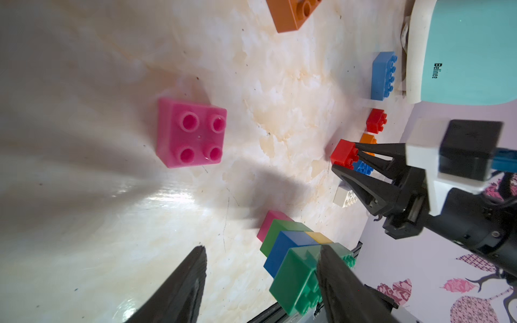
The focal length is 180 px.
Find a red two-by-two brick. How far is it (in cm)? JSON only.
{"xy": [343, 157], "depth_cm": 23.4}
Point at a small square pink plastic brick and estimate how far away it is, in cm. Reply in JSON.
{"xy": [191, 125], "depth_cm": 9.0}
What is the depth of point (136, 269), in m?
0.116
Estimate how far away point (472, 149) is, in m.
0.118
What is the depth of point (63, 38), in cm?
6.8
